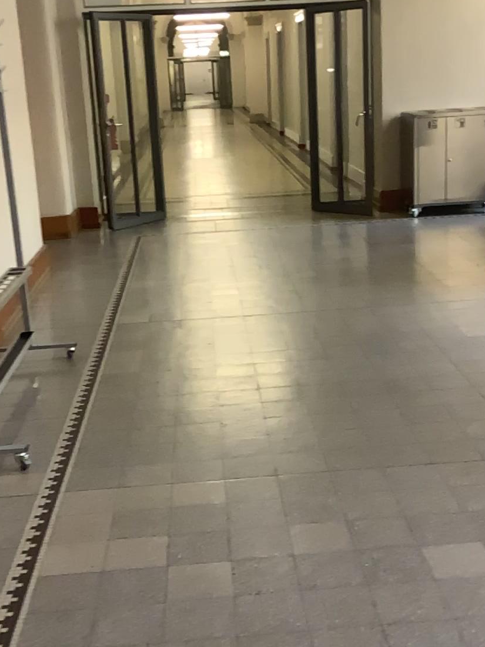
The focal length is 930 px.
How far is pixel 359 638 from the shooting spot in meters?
2.54

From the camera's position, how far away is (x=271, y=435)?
3954mm

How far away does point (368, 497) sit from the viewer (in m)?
3.34

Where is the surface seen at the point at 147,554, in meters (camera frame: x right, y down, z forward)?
(-0.30, 0.74, 3.04)

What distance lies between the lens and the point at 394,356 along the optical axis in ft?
15.8

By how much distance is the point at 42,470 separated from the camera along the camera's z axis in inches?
146

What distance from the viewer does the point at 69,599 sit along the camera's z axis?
281cm

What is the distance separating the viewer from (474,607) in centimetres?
263

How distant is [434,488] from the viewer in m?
3.37

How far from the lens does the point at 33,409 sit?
14.3ft
